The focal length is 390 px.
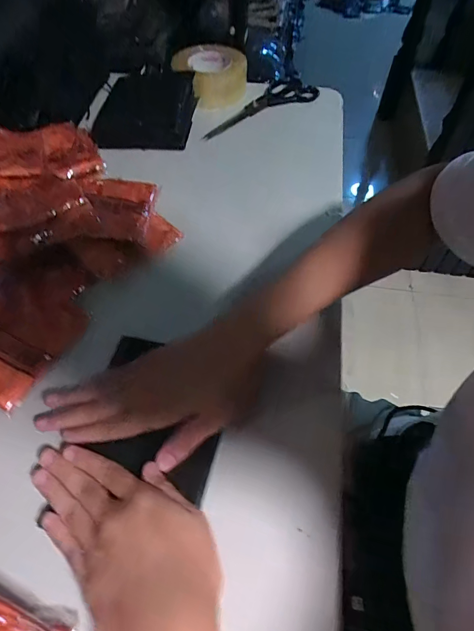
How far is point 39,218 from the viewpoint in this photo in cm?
43.9

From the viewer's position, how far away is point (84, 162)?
52.9 centimetres

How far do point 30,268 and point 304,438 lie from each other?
33.7 centimetres

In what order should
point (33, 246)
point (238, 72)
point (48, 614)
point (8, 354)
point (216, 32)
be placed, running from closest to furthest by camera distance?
1. point (48, 614)
2. point (8, 354)
3. point (33, 246)
4. point (238, 72)
5. point (216, 32)

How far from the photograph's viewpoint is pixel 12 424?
0.36m

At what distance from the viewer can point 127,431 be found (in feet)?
1.10

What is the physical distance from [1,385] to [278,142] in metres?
0.61

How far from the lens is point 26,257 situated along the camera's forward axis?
41.8 cm

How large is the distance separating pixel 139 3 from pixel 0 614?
0.95 m

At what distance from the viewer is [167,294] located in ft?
1.44

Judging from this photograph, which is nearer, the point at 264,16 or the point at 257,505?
the point at 257,505

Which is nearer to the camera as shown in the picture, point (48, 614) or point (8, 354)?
point (48, 614)

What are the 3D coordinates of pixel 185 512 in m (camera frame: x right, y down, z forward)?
(-0.037, 0.142, 0.276)

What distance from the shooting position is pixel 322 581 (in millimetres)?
285

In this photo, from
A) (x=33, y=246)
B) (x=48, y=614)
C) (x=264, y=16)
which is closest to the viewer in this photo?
(x=48, y=614)

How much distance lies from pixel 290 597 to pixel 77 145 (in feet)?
1.90

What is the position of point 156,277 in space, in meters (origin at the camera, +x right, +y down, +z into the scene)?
(-0.094, -0.043, 0.446)

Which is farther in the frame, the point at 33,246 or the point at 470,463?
the point at 33,246

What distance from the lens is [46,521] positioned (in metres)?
0.29

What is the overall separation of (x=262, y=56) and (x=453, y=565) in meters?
0.90

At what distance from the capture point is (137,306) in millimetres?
427

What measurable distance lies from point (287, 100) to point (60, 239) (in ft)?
1.53

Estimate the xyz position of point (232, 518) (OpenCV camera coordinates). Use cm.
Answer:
(-0.4, 15.8, 30.0)
